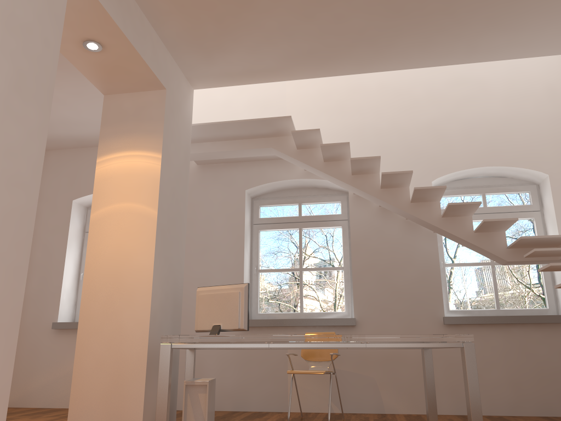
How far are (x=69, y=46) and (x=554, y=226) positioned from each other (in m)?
5.29

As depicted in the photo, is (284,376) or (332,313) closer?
(284,376)

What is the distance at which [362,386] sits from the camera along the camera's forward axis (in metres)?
5.32

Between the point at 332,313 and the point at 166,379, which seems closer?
the point at 166,379

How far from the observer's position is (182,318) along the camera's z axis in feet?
19.3

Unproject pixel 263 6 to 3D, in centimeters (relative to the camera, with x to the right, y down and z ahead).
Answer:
(-14, -170, 404)

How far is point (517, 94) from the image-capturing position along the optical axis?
19.5 ft

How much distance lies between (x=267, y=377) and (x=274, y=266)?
8.81ft

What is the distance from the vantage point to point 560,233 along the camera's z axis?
5.41 metres

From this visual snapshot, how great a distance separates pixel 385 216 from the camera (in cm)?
580

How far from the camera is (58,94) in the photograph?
5405 mm

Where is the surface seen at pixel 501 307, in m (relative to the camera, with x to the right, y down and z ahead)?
(3.30, 1.44, 7.25)

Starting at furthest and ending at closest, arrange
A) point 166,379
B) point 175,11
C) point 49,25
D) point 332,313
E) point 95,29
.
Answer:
1. point 332,313
2. point 175,11
3. point 95,29
4. point 166,379
5. point 49,25

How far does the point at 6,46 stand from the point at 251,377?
426 cm

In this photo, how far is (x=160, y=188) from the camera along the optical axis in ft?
14.1

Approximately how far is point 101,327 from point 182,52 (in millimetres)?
2617

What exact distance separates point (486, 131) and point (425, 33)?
2003mm

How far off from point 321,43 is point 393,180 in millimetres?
1529

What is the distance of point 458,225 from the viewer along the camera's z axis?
4965 millimetres

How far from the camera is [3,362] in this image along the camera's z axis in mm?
2336

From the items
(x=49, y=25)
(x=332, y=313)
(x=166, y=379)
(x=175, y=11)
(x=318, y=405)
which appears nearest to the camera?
(x=49, y=25)

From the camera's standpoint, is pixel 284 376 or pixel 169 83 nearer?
pixel 169 83

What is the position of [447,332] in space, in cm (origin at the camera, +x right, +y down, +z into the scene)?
(183, 134, 532)
